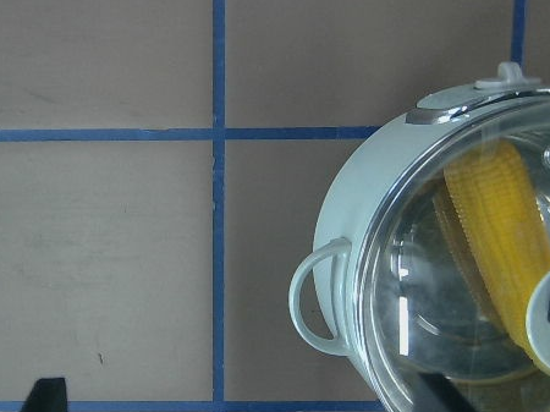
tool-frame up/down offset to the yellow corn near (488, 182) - 36 millimeters up.
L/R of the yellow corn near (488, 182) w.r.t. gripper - Right.
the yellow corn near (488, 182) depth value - 373 millimeters.
